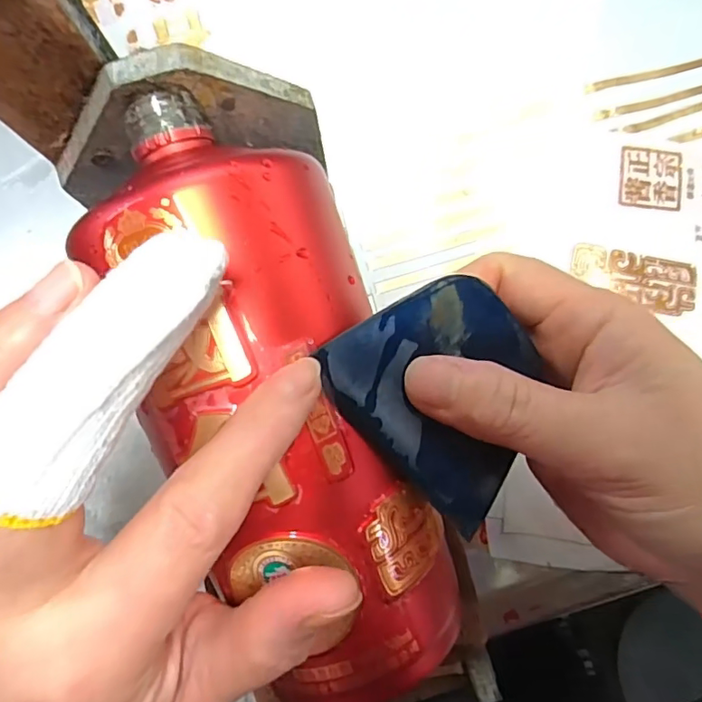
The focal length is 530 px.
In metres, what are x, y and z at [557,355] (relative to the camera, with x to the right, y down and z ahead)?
(0.067, 0.002, 0.172)

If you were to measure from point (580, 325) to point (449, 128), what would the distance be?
7.55 inches

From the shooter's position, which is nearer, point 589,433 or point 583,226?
point 589,433

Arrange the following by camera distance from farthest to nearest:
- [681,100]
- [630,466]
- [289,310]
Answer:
1. [681,100]
2. [289,310]
3. [630,466]

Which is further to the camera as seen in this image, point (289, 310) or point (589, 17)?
point (589, 17)

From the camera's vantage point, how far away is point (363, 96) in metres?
0.318

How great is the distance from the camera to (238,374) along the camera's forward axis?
14.1 cm

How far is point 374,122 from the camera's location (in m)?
0.317

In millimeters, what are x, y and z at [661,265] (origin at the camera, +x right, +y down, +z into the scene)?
(154, -42, 265)

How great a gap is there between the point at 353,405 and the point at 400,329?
0.025m

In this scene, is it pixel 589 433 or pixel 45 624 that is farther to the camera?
pixel 589 433

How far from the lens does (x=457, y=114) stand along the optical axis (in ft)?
1.023

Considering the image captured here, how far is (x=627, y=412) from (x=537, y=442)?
1.03 inches

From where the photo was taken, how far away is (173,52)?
0.531 ft

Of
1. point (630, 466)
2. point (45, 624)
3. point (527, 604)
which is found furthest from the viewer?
point (527, 604)

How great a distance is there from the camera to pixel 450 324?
0.157 meters

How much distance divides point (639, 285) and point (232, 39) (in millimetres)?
261

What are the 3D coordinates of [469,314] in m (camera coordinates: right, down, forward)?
(0.036, -0.011, 0.160)

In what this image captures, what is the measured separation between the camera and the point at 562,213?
0.916ft

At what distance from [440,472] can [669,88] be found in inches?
10.01

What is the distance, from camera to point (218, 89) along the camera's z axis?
175mm

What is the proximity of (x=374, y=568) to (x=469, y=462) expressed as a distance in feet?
0.141

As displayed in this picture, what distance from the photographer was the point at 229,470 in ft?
0.396
